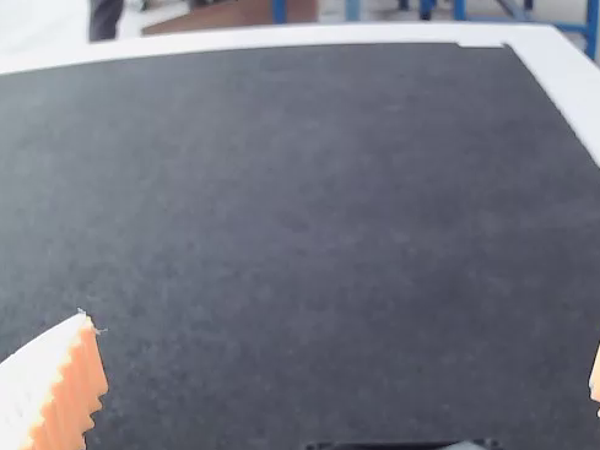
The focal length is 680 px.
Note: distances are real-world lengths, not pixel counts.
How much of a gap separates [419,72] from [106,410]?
609 mm

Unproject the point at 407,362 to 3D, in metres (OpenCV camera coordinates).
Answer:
(0.062, 0.079, 0.380)

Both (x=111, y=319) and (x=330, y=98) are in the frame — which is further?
(x=330, y=98)

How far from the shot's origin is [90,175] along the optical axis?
620 mm

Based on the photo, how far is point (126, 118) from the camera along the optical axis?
2.444 feet

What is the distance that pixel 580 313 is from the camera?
1.320 feet

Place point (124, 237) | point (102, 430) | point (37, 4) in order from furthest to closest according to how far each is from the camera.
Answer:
point (37, 4)
point (124, 237)
point (102, 430)

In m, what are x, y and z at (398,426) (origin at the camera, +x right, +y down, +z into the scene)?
(0.050, 0.105, 0.337)

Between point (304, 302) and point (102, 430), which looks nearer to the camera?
point (102, 430)

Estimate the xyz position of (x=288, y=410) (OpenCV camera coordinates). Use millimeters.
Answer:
(-7, 99, 353)

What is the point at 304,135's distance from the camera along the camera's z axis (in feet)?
2.187

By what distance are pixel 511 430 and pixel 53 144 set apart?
57.5 centimetres

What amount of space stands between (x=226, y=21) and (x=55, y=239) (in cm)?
286.2

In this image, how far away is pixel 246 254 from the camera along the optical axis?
488 mm

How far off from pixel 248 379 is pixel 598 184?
0.363 meters

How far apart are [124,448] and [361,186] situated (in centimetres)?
31.6

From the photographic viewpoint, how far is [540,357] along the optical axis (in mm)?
372

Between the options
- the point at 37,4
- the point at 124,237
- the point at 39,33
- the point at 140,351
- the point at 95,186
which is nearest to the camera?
the point at 140,351

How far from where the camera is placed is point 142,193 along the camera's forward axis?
1.906ft

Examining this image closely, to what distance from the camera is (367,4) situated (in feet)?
14.374

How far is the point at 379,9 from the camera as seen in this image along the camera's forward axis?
13.796 feet

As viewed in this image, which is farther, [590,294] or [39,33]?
[39,33]

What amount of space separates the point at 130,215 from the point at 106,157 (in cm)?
13.2
